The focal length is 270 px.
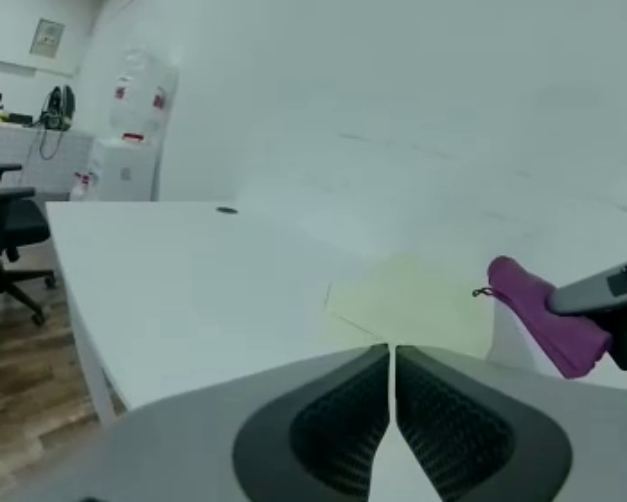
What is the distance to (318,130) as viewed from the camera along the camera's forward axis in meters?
0.782

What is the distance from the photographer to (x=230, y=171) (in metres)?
1.038

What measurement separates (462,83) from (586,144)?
1.105 feet

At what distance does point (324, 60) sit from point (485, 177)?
2.035 ft

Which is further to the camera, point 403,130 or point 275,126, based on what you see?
point 275,126

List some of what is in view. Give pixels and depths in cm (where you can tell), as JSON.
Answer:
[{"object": "purple cloth", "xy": [541, 317], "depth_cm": 19.4}, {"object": "pale yellow flat board", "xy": [412, 299]}]

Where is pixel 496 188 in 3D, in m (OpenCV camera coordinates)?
(0.413, -0.141, 0.511)

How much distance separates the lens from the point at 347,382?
0.086m

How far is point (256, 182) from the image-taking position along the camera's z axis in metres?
0.958

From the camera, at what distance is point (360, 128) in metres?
0.700

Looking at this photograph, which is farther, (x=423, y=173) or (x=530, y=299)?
(x=423, y=173)

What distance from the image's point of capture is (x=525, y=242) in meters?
0.487

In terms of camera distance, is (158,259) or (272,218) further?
(272,218)

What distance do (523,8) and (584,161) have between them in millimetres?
438

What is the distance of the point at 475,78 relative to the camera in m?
0.496

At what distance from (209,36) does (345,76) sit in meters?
0.916

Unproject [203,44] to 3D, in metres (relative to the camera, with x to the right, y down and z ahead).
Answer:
(-0.606, -0.989, 1.146)

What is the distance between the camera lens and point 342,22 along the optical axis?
695 mm
